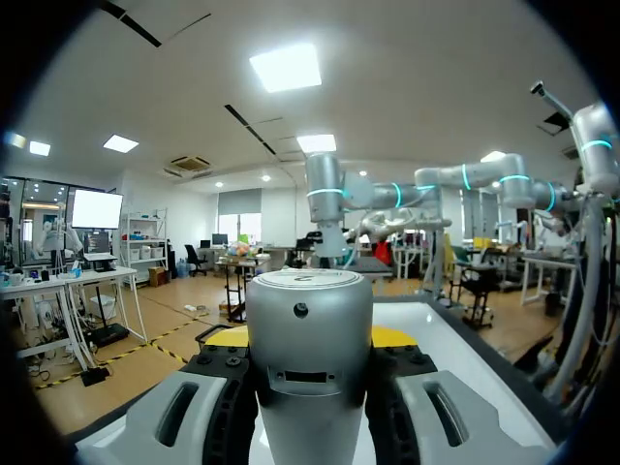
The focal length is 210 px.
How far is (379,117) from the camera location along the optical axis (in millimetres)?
2361

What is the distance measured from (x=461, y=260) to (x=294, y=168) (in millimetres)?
3676

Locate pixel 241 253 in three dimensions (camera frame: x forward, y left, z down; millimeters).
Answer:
(2294, 856, 159)

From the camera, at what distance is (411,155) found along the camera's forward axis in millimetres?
3447

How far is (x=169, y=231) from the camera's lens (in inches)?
164.73

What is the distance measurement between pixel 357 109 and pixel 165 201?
4.695 m

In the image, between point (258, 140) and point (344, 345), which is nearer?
point (344, 345)

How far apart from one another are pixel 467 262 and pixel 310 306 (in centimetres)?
256.9

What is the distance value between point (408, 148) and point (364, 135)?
965 millimetres

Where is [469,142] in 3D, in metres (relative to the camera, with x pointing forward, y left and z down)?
(2.499, -2.668, -1.676)

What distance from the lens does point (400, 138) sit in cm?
285.3

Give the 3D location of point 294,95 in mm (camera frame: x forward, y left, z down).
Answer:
(1919, 228, -1653)

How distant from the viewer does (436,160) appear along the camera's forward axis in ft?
11.452

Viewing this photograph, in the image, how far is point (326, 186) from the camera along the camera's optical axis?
0.519 metres

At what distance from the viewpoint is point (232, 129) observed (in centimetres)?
251.9

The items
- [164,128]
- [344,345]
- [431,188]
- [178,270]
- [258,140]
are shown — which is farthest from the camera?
[178,270]

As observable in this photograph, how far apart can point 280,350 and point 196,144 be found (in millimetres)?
3745

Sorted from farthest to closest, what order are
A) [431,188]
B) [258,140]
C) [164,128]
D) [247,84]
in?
[258,140], [164,128], [247,84], [431,188]

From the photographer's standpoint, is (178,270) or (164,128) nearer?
(164,128)

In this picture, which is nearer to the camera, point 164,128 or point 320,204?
point 320,204

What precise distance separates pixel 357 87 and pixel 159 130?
2741 millimetres

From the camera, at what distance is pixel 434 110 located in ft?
6.339

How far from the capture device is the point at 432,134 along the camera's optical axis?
2.537 metres
